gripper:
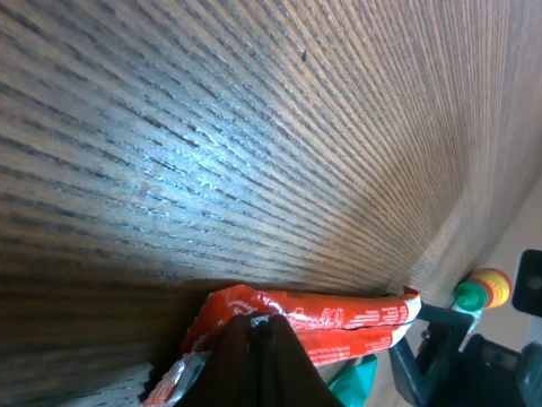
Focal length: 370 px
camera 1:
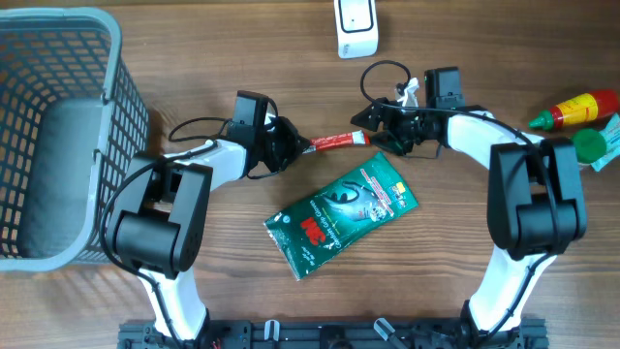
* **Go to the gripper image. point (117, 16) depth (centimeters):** 4
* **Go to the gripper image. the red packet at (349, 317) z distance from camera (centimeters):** 13
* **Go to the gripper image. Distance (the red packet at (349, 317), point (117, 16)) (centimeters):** 12
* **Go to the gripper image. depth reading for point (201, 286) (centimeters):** 8
